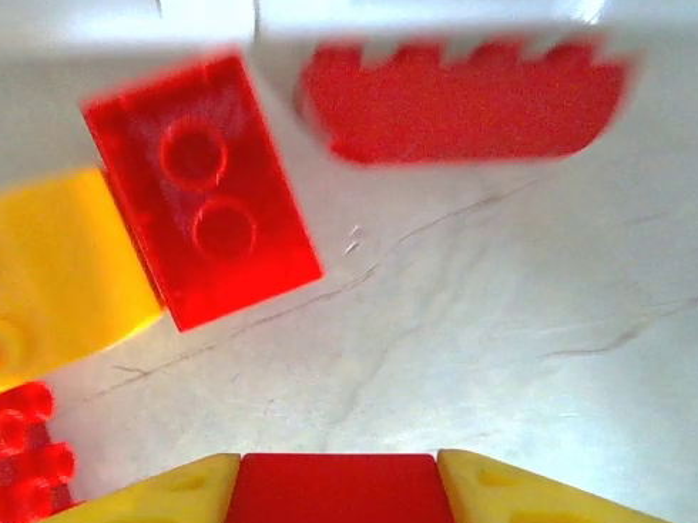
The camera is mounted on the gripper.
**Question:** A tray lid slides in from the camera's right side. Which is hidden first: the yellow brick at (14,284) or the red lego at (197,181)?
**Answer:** the red lego

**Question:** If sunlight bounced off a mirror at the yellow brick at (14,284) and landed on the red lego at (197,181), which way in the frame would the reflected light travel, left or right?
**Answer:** right

